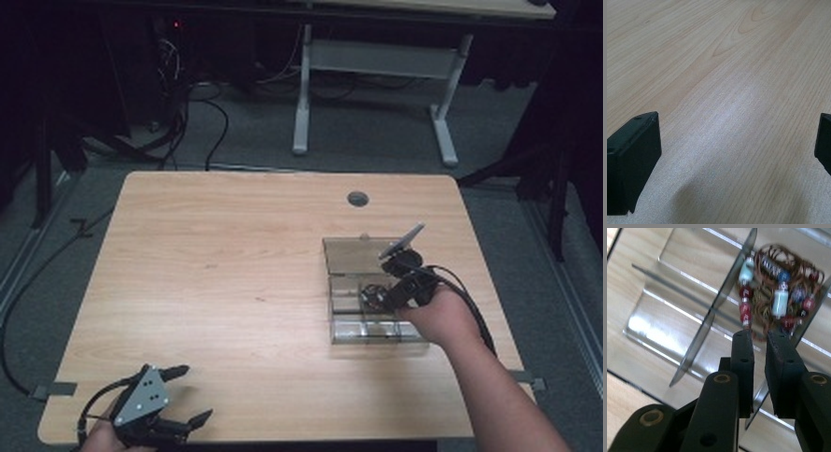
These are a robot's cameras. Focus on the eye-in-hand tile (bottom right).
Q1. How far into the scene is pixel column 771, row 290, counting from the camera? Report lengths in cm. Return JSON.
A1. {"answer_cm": 13.6}

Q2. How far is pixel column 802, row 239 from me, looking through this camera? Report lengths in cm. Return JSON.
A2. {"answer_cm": 13.9}

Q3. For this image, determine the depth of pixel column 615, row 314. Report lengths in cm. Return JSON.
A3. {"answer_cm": 17.2}

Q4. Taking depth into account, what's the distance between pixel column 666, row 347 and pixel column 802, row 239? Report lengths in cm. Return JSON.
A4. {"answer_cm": 13.1}

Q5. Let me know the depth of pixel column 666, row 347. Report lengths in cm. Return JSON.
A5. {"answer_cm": 16.8}

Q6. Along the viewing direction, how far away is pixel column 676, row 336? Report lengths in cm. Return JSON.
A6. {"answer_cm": 16.5}

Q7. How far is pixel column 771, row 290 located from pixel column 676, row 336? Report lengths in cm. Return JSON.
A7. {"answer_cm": 8.1}

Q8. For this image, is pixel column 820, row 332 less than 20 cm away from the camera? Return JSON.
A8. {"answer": true}

